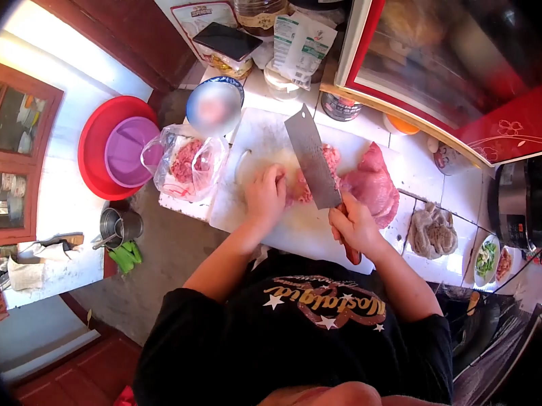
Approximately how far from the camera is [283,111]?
46.2 cm

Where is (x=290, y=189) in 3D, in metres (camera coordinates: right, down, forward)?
(0.042, -0.029, 0.450)

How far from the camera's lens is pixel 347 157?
44.2 cm

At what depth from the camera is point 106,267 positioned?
140.5 cm

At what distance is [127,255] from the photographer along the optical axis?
1.355 m

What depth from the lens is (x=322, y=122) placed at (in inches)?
18.37

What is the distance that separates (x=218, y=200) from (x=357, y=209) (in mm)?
301

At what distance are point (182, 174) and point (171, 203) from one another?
0.295 feet

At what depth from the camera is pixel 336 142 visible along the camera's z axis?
45.5cm

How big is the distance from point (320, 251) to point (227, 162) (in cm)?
28.6

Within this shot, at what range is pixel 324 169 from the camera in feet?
1.142

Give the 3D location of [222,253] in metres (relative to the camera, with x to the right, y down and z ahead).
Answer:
(-0.090, 0.095, 0.376)

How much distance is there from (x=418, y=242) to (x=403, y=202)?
11.7 centimetres

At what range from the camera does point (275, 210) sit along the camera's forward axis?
39.2 centimetres

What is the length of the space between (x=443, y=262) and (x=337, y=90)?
21.21 inches

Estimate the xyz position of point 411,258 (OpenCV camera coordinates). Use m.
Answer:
(0.362, 0.142, 0.435)

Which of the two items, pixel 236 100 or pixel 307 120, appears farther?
pixel 236 100

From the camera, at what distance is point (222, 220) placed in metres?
0.462

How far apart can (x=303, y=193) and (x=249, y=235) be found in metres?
0.143
